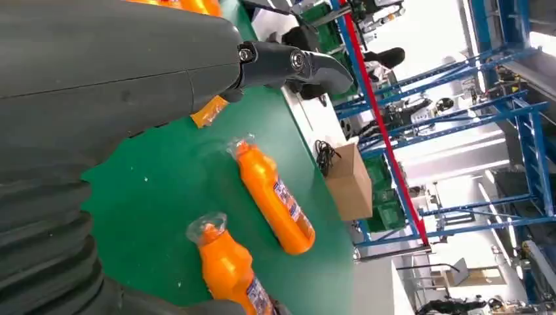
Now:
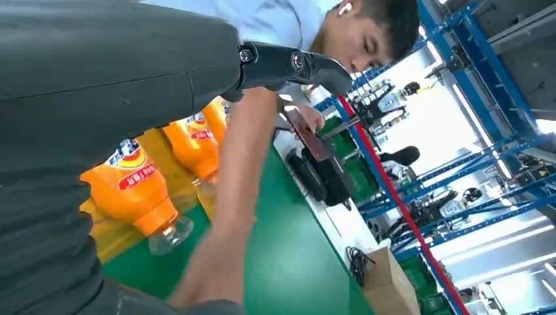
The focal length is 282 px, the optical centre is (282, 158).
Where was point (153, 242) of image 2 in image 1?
hidden
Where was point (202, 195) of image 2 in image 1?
hidden
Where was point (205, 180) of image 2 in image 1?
hidden
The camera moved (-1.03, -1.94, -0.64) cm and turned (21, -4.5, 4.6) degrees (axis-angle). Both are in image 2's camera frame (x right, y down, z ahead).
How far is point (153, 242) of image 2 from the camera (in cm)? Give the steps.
Same point in image 1: hidden, so can't triangulate
Depth ~ 35.5 cm
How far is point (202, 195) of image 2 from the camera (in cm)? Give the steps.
Same point in image 1: hidden, so can't triangulate
Depth ~ 50.6 cm
